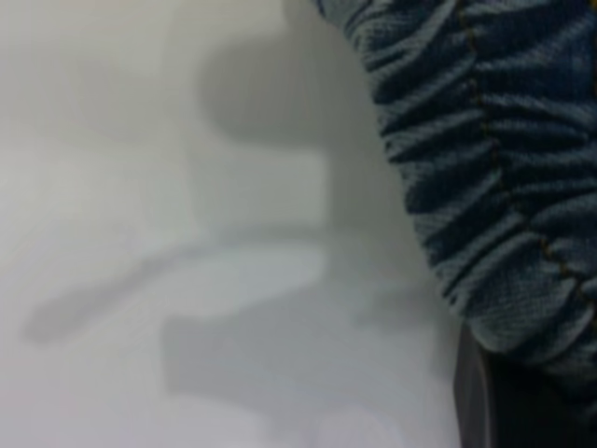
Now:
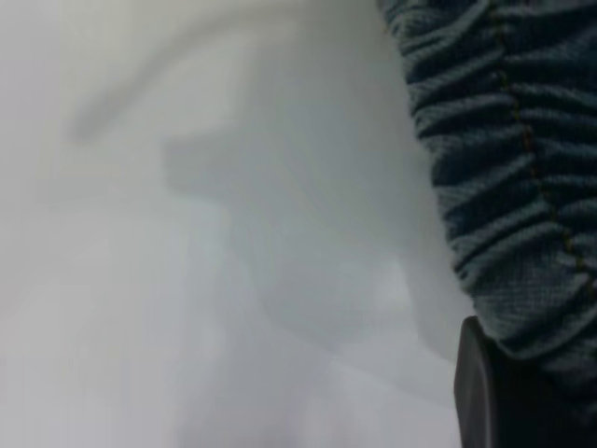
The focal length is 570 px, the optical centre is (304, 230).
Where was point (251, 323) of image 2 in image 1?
out of view
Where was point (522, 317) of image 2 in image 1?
moved
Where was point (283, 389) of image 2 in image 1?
out of view
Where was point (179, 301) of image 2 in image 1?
out of view
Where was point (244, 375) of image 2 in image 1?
out of view
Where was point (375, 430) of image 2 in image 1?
out of view
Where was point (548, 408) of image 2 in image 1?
on the gripper
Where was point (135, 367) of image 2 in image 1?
out of view
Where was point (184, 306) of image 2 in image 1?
out of view
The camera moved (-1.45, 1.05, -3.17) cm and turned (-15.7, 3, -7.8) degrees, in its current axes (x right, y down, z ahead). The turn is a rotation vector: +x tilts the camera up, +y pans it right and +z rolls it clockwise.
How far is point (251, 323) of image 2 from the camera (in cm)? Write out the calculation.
In image 1: out of view, so can't triangulate
Depth by eye ~ 18.5 cm
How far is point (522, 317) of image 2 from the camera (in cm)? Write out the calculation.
In image 1: it moved, so can't triangulate
Depth by eye ~ 10.9 cm
